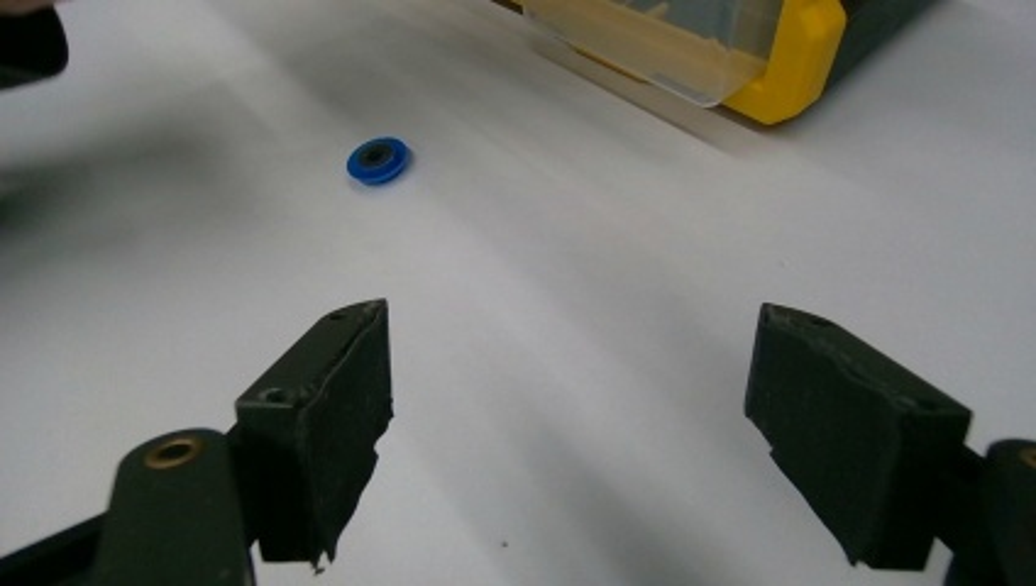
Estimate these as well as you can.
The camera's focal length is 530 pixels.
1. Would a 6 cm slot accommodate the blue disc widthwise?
yep
